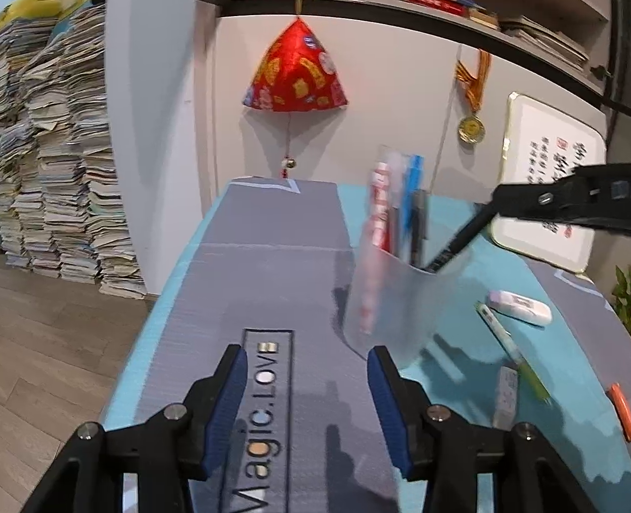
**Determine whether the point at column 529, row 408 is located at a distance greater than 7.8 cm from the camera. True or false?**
true

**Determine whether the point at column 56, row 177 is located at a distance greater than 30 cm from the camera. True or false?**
true

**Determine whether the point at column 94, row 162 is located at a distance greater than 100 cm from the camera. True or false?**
false

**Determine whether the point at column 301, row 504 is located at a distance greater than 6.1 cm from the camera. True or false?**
true

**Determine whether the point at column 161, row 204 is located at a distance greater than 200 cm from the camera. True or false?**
false

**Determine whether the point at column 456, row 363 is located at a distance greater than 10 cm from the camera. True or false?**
true

